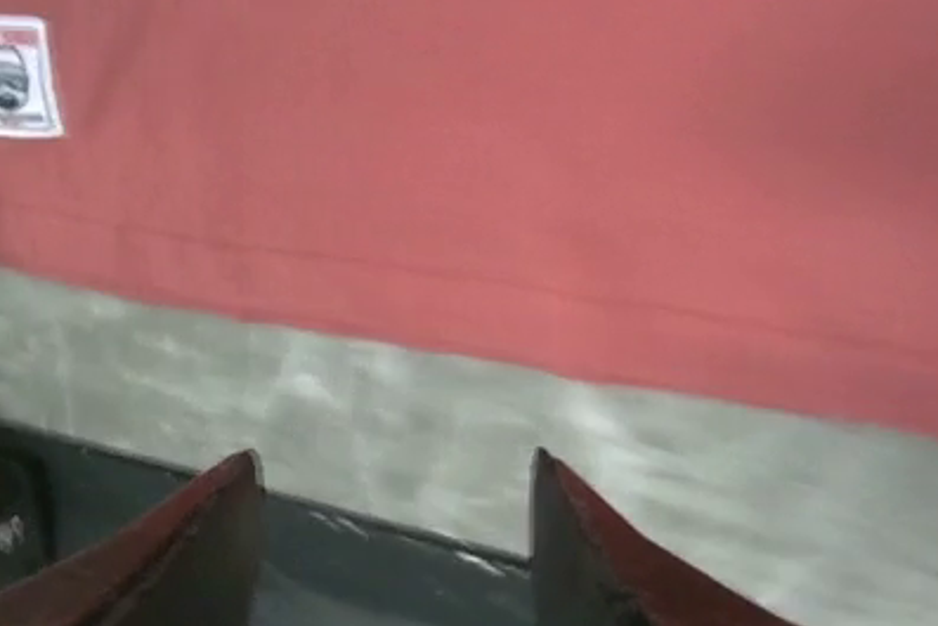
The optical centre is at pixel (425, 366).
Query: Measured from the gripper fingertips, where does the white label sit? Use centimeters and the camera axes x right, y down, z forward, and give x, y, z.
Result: -14.9, -12.7, 19.4
